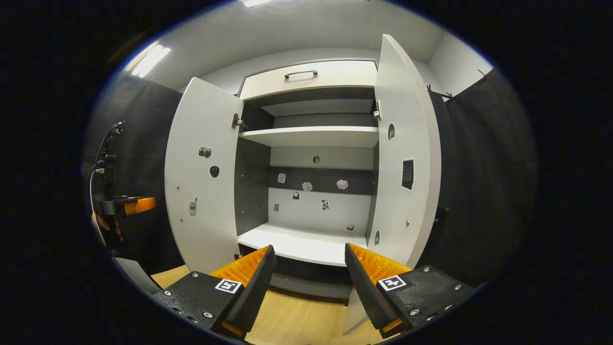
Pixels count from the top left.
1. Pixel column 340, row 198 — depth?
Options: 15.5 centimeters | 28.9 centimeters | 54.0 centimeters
54.0 centimeters
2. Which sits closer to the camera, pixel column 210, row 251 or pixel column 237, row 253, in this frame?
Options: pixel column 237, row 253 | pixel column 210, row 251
pixel column 210, row 251
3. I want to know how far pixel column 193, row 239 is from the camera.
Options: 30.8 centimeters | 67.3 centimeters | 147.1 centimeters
30.8 centimeters
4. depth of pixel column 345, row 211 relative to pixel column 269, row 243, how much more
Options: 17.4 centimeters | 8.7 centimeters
8.7 centimeters
